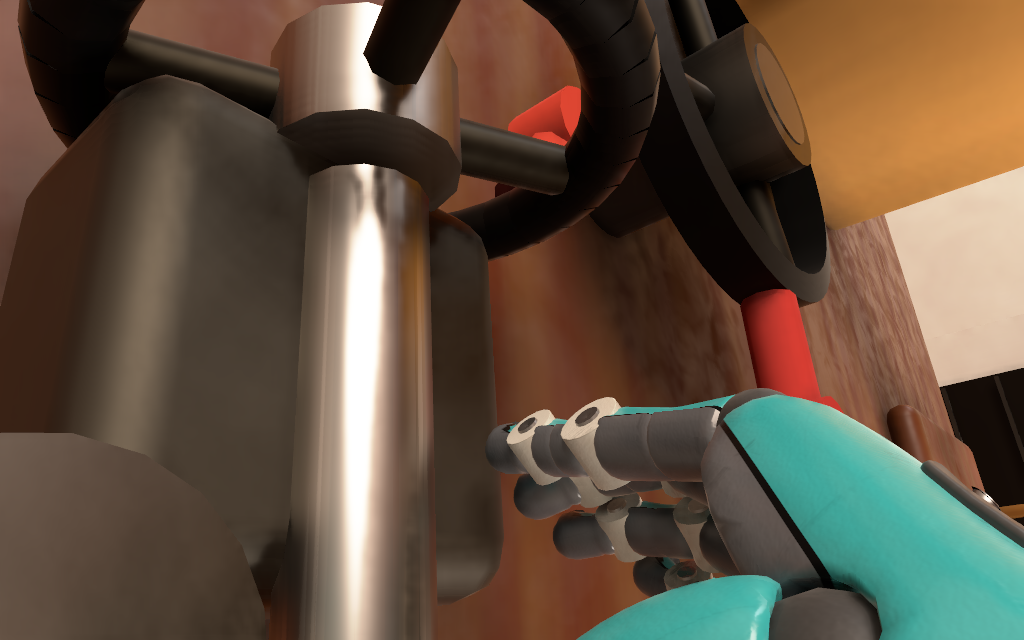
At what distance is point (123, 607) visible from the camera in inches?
3.26

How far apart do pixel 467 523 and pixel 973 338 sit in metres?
2.953

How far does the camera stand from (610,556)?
0.278 metres

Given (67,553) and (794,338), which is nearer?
(67,553)

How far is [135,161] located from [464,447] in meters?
0.078

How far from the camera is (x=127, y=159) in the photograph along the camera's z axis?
0.377 feet

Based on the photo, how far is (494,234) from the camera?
0.189 metres

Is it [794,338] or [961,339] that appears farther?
[961,339]

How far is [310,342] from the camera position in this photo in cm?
12.2

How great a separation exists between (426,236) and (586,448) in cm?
5.5

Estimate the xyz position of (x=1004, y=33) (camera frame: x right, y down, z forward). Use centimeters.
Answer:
(35.0, -20.4, 51.5)

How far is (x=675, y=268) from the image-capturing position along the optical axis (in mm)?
417

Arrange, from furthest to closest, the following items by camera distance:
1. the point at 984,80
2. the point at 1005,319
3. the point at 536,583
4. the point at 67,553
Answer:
the point at 1005,319, the point at 984,80, the point at 536,583, the point at 67,553

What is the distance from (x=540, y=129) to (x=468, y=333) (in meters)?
0.079

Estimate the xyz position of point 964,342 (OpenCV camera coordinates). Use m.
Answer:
(1.624, 0.081, 2.601)

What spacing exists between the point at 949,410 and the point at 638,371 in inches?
101.30

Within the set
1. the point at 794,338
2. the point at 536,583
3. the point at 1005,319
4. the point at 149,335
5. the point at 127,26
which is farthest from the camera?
the point at 1005,319

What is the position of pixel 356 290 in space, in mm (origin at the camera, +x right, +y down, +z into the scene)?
(-27, -5, 124)

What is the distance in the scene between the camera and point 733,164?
0.312 meters

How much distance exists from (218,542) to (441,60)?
101 millimetres

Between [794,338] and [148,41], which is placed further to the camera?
[794,338]

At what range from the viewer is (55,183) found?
131 millimetres

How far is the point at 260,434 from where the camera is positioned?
0.112 meters
